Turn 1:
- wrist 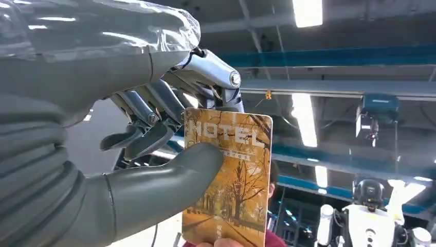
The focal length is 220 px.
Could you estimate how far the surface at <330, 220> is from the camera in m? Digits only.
1.84
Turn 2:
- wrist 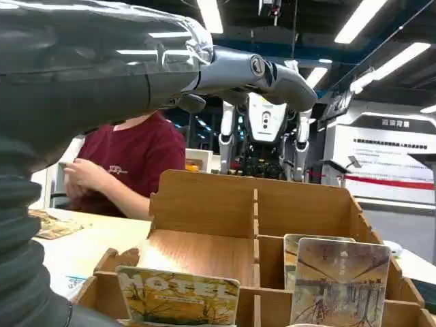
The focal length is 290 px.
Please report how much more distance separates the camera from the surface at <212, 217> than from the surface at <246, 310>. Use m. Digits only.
0.14
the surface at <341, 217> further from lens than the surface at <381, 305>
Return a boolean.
true
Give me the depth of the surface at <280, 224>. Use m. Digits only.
0.27
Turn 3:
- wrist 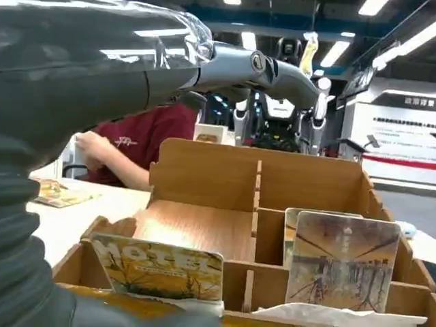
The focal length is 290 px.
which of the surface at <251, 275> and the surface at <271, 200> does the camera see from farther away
surface at <271, 200>
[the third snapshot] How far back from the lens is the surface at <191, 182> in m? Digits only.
0.28
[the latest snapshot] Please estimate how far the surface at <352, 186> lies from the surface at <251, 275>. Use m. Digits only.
0.16
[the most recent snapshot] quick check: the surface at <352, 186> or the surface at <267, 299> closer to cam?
surface at <267, 299>
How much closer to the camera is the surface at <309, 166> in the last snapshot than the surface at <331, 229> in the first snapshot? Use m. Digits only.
1.56
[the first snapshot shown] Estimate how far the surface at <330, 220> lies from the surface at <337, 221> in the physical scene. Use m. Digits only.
0.06
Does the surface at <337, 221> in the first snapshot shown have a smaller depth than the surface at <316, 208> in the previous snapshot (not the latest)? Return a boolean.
false
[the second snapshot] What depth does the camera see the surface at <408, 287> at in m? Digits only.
0.14
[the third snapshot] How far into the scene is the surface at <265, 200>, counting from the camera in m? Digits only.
0.26
